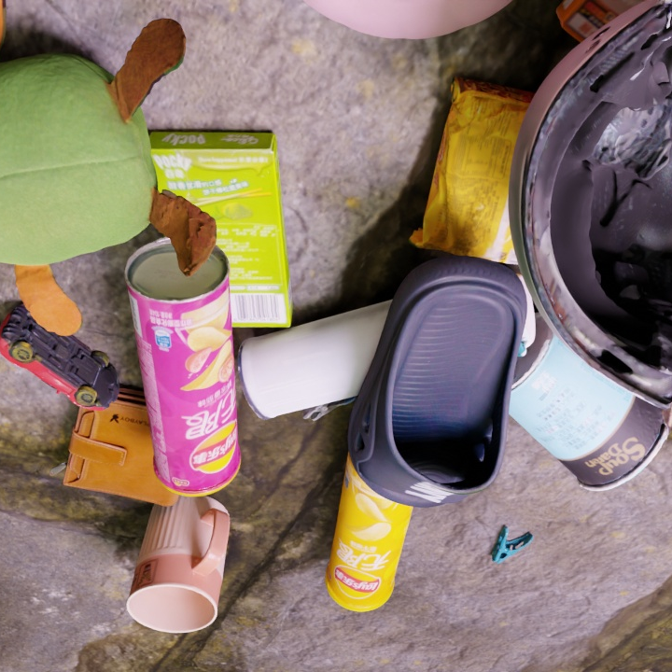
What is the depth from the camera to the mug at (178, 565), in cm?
81.2
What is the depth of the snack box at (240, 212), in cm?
61.2
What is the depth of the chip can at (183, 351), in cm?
63.9
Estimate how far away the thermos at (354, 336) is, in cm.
65.3
